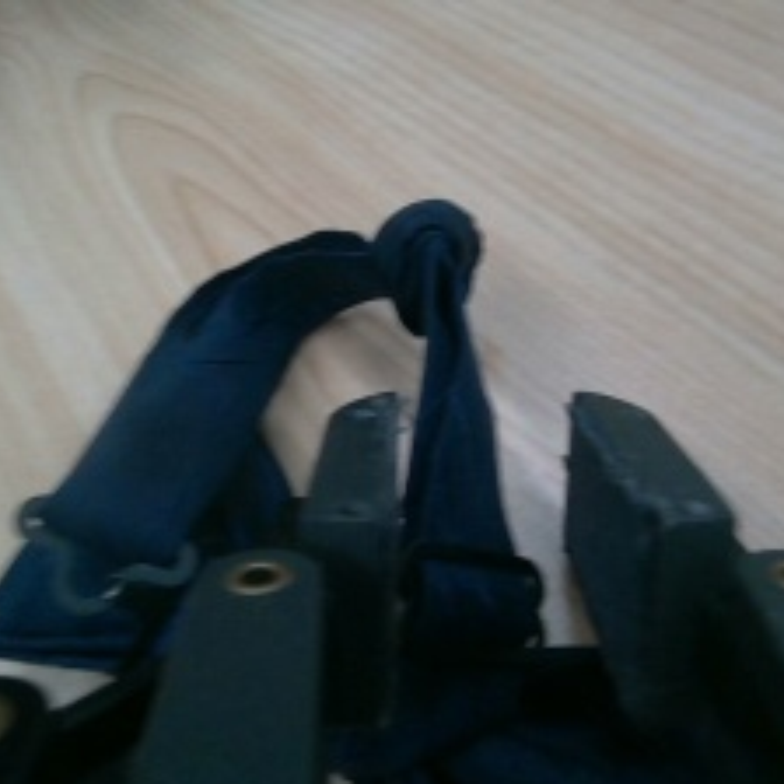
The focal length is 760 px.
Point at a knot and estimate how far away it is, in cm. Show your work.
Location: (425, 250)
Opposite edges: (385, 282), (479, 244)
Apparent size = √((479 - 385)² + (282 - 244)²) = 101 px
True size ≈ 1.6 cm
Depth = focal length · true size / apparent size = 760 · 1.6 / 101 = 12.0 cm
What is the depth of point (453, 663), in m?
0.085
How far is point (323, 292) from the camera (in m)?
0.137
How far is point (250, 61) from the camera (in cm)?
20.6
